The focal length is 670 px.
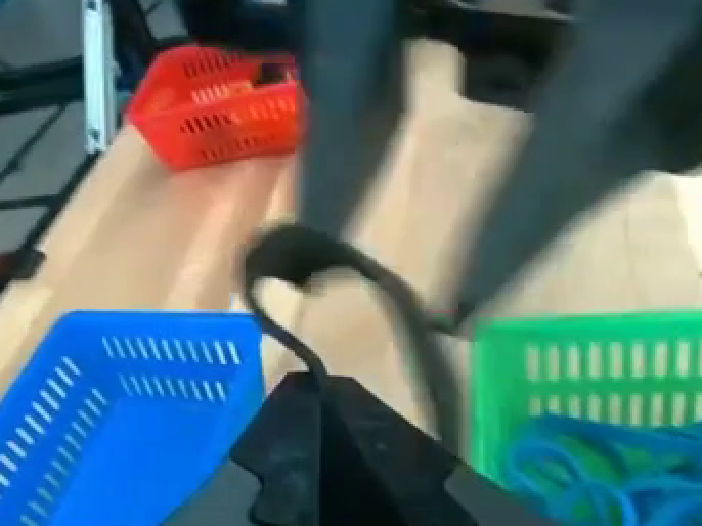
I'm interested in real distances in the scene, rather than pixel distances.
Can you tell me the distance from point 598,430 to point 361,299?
0.458 ft

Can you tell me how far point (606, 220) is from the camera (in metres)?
0.363

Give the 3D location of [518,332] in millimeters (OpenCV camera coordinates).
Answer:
(59, 25, 249)

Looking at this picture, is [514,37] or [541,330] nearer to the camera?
[514,37]

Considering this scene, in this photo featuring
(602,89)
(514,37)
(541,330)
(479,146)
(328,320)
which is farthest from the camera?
(479,146)

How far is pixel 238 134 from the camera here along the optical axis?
0.482 meters

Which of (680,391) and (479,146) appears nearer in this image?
(680,391)

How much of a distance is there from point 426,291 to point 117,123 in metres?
0.386

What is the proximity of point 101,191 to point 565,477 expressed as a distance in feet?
1.352

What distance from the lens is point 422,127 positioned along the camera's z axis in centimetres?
47.3

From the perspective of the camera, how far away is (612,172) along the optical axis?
0.122 metres

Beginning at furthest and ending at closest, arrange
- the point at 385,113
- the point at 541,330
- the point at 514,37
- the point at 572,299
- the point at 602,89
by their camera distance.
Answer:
the point at 572,299, the point at 541,330, the point at 514,37, the point at 385,113, the point at 602,89

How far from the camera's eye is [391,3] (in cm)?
12.8

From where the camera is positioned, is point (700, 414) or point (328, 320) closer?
point (700, 414)

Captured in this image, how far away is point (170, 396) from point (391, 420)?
25.8 centimetres

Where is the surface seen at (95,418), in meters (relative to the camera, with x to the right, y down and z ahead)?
(-0.129, 0.078, 0.317)

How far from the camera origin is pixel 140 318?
294 mm

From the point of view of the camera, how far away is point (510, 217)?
10.6 centimetres

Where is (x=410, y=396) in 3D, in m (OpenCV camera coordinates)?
(0.026, 0.060, 0.304)

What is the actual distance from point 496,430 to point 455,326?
0.509 ft

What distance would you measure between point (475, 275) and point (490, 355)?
0.509 feet

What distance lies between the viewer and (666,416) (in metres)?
0.261

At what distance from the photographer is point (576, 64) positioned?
11.4cm
